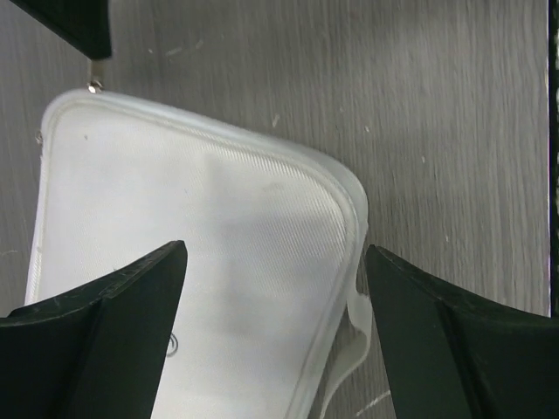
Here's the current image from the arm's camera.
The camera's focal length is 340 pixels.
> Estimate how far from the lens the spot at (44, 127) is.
0.225 meters
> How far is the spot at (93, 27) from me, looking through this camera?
0.188 meters
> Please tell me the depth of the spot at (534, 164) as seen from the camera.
0.208 meters
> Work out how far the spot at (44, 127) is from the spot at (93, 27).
0.079 meters
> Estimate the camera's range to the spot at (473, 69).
0.215 meters
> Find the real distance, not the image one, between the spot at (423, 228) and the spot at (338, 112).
0.102 meters
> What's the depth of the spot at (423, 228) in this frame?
0.235 meters
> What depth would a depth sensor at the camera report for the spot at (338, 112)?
0.248 meters
